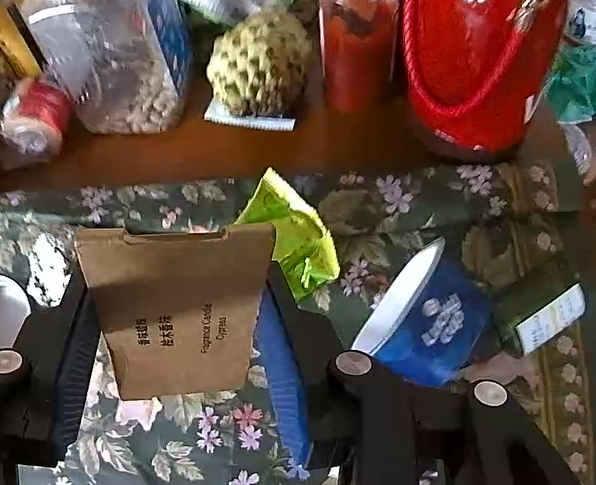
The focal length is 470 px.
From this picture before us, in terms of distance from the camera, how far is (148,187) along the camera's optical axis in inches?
11.94

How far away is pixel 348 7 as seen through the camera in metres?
0.272

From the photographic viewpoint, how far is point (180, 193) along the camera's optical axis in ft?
0.968

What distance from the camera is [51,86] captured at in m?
0.314

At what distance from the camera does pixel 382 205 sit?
0.951 feet

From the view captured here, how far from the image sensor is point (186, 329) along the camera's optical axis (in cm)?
11.7

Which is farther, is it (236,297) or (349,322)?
(349,322)

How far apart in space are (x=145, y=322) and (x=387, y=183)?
0.216 m

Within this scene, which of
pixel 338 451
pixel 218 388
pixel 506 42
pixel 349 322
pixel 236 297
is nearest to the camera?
pixel 338 451

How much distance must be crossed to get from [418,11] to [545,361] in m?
0.224

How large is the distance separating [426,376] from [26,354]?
7.11 inches

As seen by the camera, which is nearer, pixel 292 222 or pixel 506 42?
pixel 506 42

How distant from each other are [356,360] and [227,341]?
1.96 inches

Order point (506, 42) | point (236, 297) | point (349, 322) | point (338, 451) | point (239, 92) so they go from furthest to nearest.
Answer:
point (239, 92), point (349, 322), point (506, 42), point (236, 297), point (338, 451)

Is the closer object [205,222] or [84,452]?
[84,452]

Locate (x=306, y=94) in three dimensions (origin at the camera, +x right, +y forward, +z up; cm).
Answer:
(0.9, 35.1, 11.3)

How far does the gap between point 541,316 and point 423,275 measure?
7.4cm

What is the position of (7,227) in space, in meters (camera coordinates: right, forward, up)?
(-0.193, 0.270, 0.005)

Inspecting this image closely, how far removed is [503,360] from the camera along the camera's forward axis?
0.818 ft

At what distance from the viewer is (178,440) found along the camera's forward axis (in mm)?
238

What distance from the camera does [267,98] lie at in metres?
0.305

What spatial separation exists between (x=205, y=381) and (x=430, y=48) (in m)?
0.229

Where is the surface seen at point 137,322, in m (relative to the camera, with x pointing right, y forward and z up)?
(-0.039, 0.111, -0.021)
